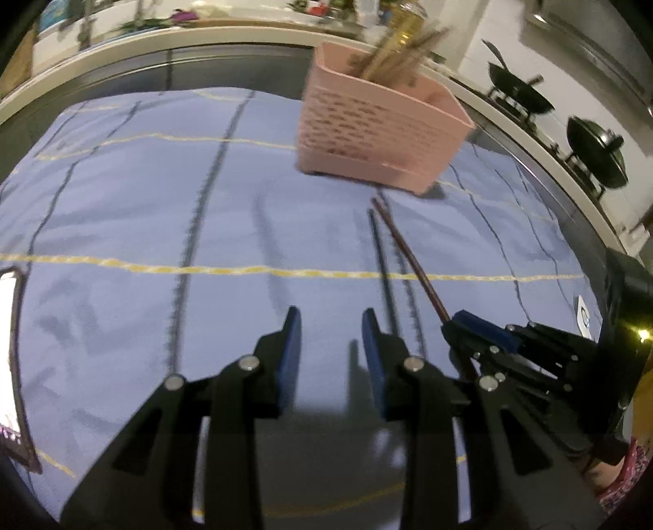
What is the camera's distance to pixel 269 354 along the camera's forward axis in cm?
8.6

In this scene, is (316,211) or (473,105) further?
(473,105)

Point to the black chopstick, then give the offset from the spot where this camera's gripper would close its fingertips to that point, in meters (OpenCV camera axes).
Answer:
[382,265], offset (0.040, -0.029, 0.064)

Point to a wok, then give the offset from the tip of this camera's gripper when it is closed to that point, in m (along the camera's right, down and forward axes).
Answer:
(518, 96), offset (0.652, -0.598, 0.419)

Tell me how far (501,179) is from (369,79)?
1.204 feet

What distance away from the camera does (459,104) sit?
21.5 centimetres

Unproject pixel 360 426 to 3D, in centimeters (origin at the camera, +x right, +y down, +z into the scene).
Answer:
(1.7, 9.7, 12.2)

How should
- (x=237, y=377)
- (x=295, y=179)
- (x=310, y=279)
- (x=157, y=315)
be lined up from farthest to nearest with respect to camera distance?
1. (x=295, y=179)
2. (x=310, y=279)
3. (x=157, y=315)
4. (x=237, y=377)

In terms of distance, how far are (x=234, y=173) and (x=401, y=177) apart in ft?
0.542

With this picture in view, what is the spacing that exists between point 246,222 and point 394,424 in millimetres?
171

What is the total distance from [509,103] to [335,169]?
97.3 centimetres

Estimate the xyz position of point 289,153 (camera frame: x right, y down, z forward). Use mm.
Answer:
(-42, -107, 241)

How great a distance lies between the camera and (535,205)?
416 mm

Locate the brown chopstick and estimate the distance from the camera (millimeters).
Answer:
(408, 257), 208 millimeters

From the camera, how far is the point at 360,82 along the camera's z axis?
0.515 feet

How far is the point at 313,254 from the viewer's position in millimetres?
180

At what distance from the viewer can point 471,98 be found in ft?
1.827

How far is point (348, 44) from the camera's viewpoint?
20.74 inches

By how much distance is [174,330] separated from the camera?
0.120 metres

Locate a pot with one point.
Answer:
[598,151]

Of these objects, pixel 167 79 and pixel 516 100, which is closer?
pixel 167 79
